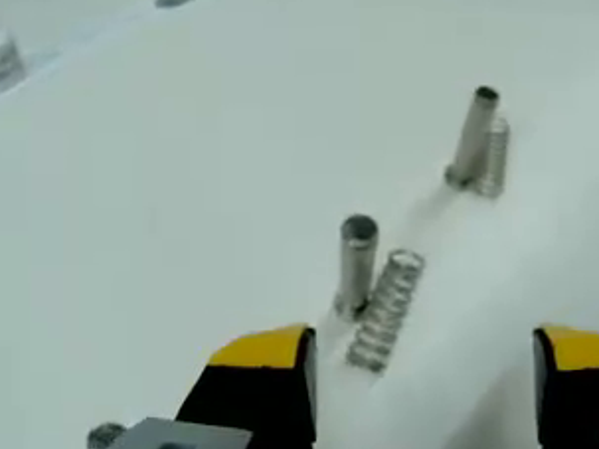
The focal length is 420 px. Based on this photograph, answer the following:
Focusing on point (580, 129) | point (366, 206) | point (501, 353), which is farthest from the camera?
point (580, 129)

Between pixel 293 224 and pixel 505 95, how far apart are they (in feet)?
0.543

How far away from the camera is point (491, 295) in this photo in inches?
6.61

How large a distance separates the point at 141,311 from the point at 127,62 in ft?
0.630

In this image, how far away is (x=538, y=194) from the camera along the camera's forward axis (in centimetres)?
19.5

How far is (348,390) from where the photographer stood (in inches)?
6.02

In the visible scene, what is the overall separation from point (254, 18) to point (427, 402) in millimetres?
291

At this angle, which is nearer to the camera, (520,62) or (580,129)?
(580,129)

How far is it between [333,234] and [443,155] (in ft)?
0.257

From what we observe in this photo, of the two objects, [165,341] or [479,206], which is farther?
[479,206]

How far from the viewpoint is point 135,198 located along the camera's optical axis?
8.22 inches

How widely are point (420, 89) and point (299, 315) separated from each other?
163mm

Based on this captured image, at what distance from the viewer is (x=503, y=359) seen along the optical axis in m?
0.152

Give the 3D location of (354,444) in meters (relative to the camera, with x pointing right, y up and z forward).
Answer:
(0.014, -0.082, 0.141)

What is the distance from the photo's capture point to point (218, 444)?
0.072 metres

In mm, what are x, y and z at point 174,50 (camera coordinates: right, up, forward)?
(-98, 120, 284)

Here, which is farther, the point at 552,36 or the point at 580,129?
the point at 552,36

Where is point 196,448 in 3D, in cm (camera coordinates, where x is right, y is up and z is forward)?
(-2.2, -4.2, 7.1)

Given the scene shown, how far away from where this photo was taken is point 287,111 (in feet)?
0.789

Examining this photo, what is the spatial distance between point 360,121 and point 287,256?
9.5 cm

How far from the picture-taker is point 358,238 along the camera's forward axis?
0.124m

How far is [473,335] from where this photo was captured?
6.27 inches

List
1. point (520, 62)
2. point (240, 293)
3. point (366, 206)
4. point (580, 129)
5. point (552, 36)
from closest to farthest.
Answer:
1. point (240, 293)
2. point (366, 206)
3. point (580, 129)
4. point (520, 62)
5. point (552, 36)
